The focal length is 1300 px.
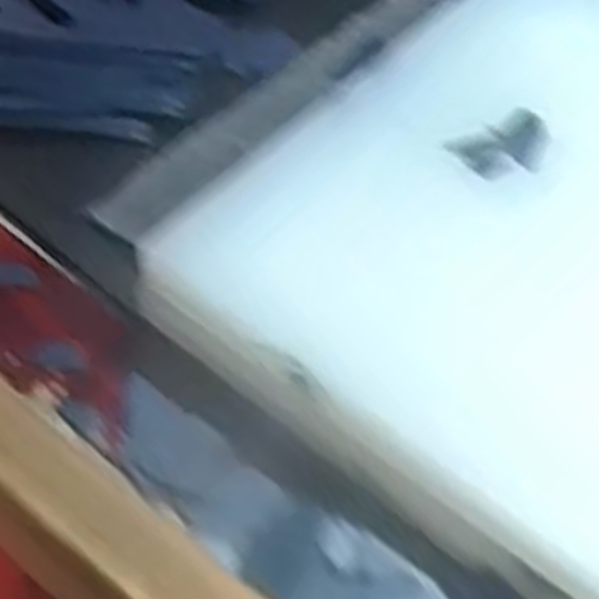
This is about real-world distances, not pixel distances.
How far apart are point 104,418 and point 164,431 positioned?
27 millimetres

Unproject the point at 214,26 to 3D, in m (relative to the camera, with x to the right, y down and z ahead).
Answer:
(-0.044, -0.139, 0.660)

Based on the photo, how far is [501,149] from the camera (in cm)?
58.3

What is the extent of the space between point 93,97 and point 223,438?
18.9cm

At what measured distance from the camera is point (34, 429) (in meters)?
0.514

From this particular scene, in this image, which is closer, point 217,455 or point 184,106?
point 217,455

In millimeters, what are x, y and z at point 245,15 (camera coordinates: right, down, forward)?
(-29, -152, 694)

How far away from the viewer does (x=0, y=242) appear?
0.590m

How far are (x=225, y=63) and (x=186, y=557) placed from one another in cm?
27.1

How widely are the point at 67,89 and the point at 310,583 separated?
27.3 cm

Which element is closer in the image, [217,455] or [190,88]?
[217,455]

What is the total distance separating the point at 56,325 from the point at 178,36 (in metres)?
0.165

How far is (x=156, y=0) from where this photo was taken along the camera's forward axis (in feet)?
2.125

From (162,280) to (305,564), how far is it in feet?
0.421

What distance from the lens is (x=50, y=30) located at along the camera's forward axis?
0.640 meters

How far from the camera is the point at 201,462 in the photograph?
21.10 inches

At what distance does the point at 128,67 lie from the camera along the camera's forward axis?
2.062 ft

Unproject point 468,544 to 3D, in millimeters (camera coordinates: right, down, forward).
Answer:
(64, 93, 498)

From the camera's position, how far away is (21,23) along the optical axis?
2.110ft

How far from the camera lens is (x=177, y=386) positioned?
54.2cm
